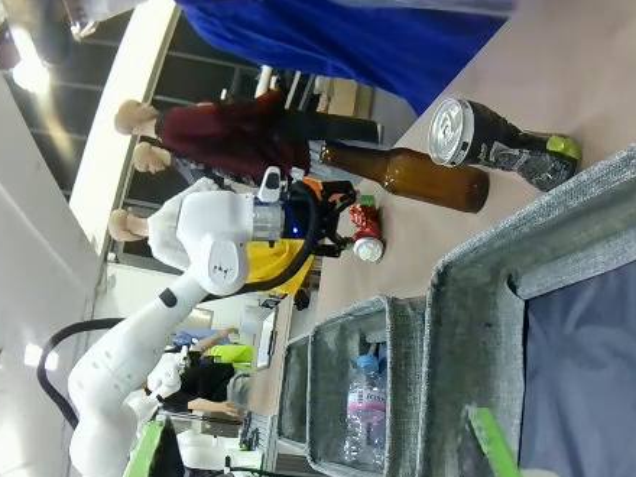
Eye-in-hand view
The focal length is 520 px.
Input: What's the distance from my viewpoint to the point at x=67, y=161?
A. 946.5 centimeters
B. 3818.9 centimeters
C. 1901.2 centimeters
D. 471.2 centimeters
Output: D
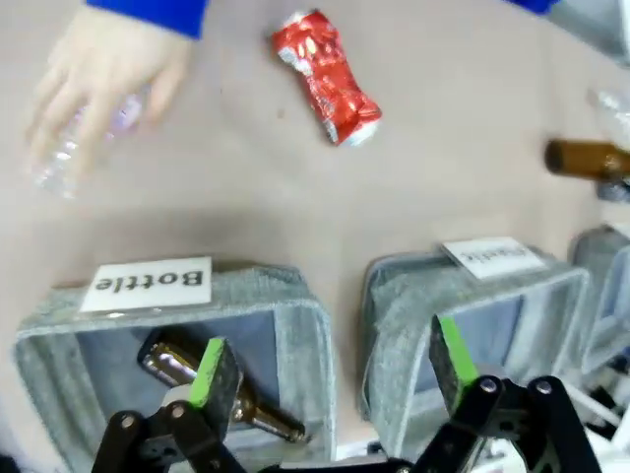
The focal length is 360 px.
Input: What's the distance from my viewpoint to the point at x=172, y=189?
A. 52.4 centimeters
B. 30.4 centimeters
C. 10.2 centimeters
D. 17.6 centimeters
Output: B
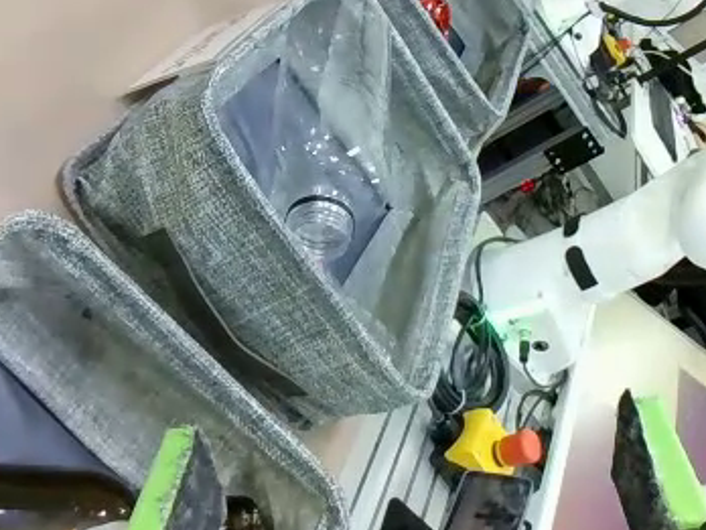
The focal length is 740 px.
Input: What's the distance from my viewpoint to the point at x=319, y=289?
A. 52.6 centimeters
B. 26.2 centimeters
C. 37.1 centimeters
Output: C
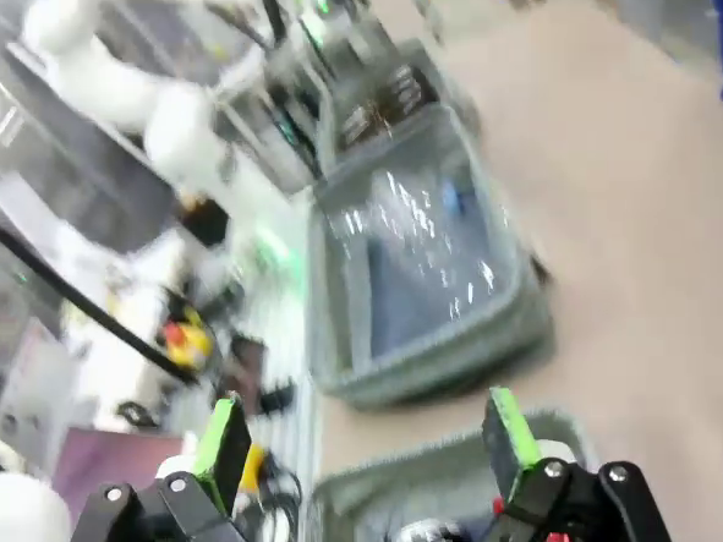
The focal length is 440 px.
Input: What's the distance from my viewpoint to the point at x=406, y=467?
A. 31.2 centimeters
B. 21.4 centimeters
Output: A
